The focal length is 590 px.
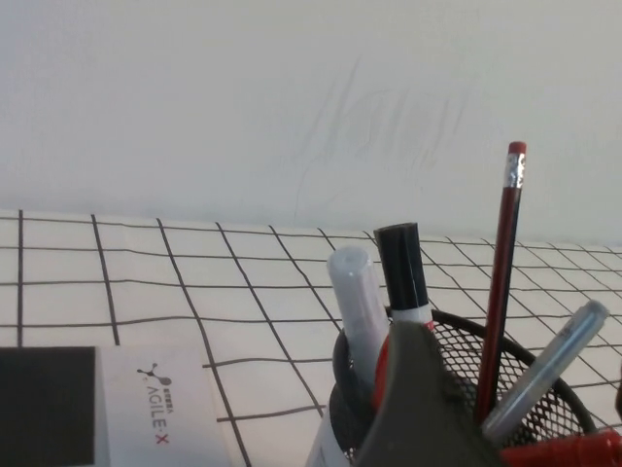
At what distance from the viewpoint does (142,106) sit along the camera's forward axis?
41.9 centimetres

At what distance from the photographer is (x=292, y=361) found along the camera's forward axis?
34.7 centimetres

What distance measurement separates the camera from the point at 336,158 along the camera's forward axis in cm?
50.6

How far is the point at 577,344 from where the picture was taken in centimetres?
19.9

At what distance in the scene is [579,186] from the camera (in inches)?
25.26

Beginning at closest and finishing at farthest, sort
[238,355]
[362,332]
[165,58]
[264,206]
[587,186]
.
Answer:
[362,332], [238,355], [165,58], [264,206], [587,186]

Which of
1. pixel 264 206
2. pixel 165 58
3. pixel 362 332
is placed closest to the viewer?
pixel 362 332

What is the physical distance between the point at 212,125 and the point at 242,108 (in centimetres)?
2.6

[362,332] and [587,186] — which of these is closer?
[362,332]

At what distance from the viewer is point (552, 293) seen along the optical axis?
1.799 ft

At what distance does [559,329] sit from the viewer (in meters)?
0.484

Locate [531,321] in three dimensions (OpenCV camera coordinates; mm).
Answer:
(184, 66, 483)

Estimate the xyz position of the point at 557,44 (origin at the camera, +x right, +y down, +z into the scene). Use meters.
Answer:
(0.225, -0.175, 0.529)

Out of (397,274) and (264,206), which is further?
(264,206)

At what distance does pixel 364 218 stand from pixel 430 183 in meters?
0.072

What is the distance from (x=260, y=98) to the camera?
17.73 inches

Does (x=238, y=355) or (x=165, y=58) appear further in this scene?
(x=165, y=58)

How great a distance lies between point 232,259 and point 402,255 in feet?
0.783

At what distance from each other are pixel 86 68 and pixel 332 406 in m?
0.298

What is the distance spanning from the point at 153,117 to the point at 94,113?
39 millimetres

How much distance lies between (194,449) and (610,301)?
45.8 cm

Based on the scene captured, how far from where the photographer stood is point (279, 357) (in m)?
0.346

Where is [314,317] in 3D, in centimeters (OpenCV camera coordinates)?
(0.6, 5.2, 39.7)
